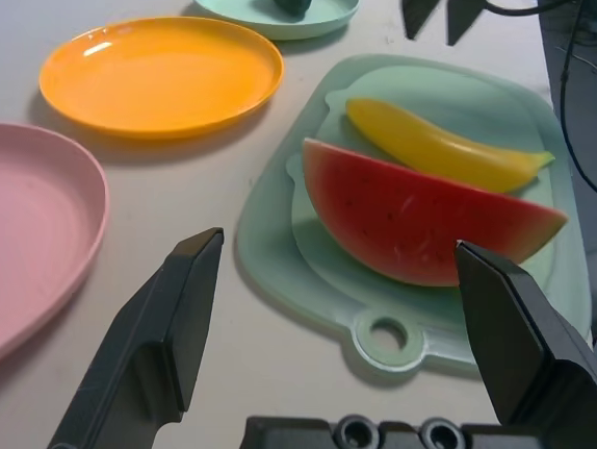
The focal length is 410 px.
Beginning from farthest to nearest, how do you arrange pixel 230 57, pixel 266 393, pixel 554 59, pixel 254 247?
pixel 554 59 → pixel 230 57 → pixel 254 247 → pixel 266 393

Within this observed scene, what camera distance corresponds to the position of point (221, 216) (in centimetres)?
26.7

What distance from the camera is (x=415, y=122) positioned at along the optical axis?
12.07 inches

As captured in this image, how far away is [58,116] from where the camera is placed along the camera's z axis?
0.334 m

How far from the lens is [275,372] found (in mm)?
197

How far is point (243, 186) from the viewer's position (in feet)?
0.943

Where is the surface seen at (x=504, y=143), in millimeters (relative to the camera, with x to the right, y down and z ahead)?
(169, -67, 333)

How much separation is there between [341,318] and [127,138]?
21.9cm

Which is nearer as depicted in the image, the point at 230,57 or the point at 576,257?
the point at 576,257

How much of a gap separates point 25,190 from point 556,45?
2.826m

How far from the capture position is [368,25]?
1.641 feet

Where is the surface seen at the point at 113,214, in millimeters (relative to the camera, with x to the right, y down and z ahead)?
(-118, -7, 263)

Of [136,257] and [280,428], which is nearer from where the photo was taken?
[280,428]

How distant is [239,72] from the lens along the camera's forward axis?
1.277 ft

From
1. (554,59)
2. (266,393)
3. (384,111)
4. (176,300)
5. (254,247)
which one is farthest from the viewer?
(554,59)

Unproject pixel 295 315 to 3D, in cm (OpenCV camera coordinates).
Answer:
(-0.1, 4.8, 21.8)

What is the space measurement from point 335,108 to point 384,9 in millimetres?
266

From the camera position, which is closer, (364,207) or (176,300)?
(176,300)

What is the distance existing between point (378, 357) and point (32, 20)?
51.1 centimetres

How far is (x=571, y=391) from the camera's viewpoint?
77 millimetres

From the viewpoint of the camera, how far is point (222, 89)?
36.8 cm

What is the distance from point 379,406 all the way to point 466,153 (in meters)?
0.186

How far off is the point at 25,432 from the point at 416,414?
0.171 meters
